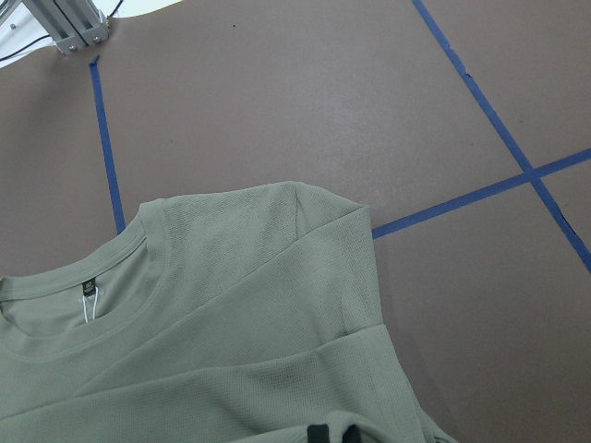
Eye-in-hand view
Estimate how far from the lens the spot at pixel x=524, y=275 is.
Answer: approx. 36.6 cm
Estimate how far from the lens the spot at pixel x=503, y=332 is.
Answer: approx. 35.0 cm
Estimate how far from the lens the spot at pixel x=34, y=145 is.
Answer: approx. 50.6 cm
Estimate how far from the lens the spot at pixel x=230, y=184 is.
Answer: approx. 44.4 cm
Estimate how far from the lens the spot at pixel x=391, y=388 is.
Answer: approx. 34.3 cm
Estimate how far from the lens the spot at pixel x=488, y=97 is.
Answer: approx. 44.1 cm
